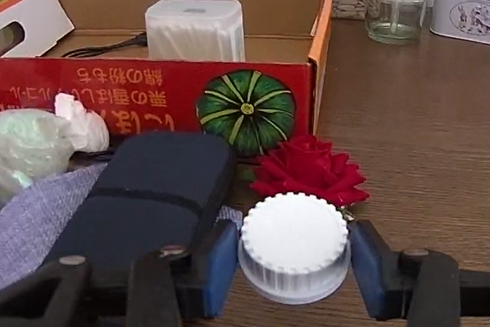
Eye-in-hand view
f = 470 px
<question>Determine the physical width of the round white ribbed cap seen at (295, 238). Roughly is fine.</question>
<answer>3 centimetres.</answer>
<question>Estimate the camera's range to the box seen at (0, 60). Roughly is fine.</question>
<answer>27 centimetres.</answer>
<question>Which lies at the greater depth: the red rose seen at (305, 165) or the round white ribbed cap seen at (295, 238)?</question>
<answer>The red rose.</answer>
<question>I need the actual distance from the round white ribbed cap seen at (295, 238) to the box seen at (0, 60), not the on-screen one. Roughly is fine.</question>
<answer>26 centimetres.</answer>
